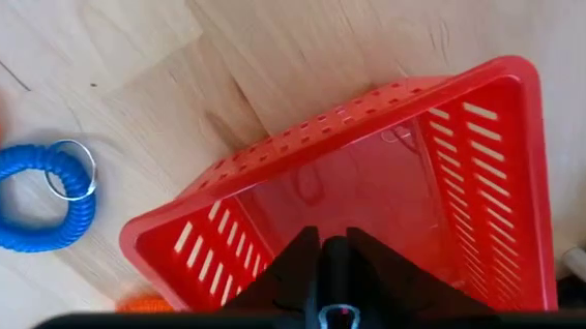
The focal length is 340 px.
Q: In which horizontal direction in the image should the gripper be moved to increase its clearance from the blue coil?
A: right
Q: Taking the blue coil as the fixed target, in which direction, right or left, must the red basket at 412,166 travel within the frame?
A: left
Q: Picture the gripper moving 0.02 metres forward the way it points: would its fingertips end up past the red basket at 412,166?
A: no
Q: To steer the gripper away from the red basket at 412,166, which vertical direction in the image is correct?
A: down
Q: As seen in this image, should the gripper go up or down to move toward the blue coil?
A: up
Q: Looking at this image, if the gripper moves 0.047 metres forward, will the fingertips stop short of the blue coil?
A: no
